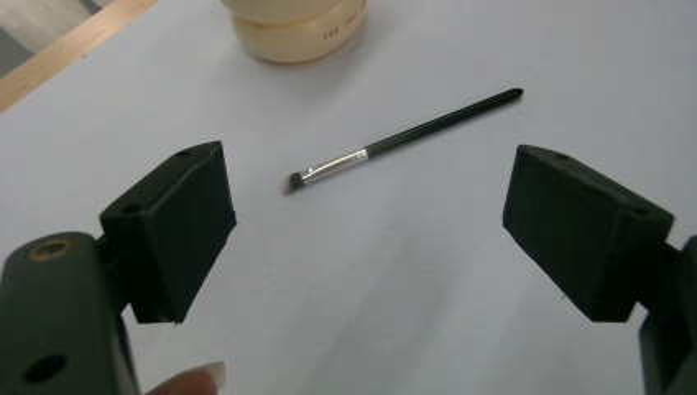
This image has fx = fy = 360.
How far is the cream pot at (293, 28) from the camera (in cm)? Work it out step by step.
Real span ≈ 8.5 cm
Edges: (235, 32), (355, 32)
Span in the image = 355 - 235 = 120 px
Depth = focal length * real span / span in the image = 360 * 8.5 / 120 = 25.5 cm
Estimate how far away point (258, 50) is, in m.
0.25
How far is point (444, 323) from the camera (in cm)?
16.2
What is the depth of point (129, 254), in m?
0.07
